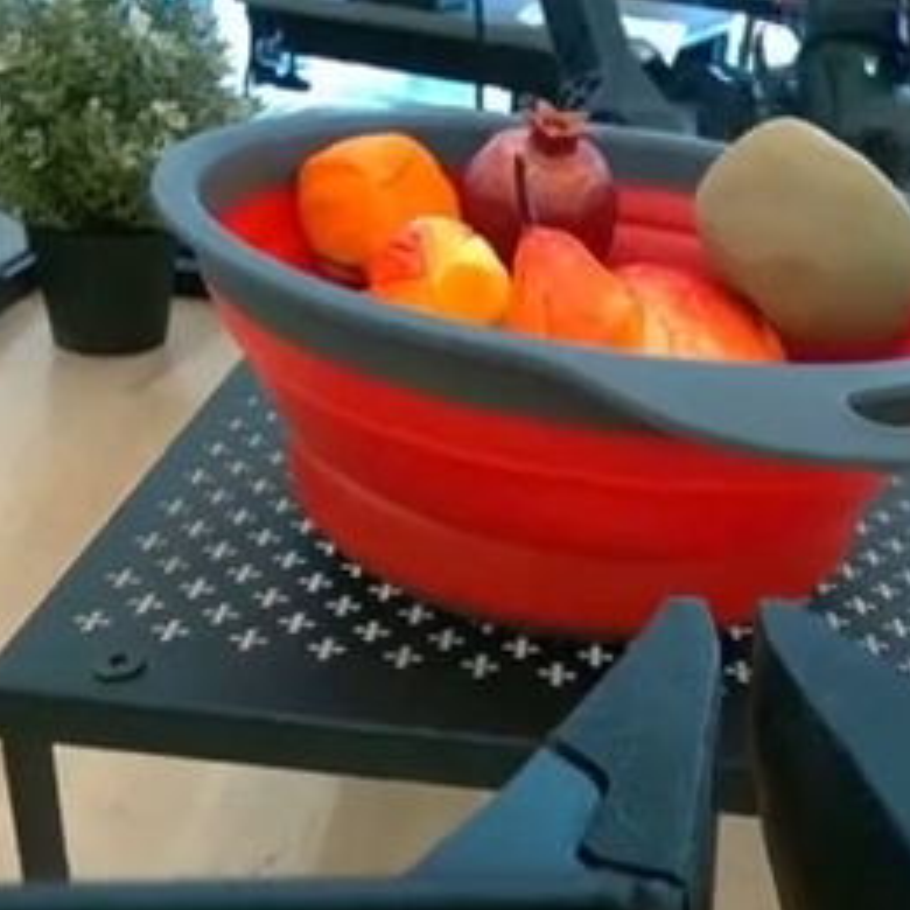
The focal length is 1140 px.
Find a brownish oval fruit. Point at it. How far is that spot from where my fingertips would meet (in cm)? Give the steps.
Where the fingertips would meet: at (726, 640), depth ≈ 11.0 cm
Brownish oval fruit: at (810, 232), depth ≈ 28.5 cm
Forward = object depth - fingertip depth = 28.5 - 11.0 = 17.5 cm
Right of the fingertips ≈ 3.7 cm
Down from the fingertips ≈ -7.2 cm
Distance = √(forward² + right² + down²) = √(17.5² + 3.7² + (-7.2)²) = 19.3 cm
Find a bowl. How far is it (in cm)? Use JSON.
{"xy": [561, 484], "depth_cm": 20.4}
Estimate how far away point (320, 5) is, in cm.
124.3
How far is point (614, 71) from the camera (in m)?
0.744
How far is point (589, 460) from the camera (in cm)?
19.7
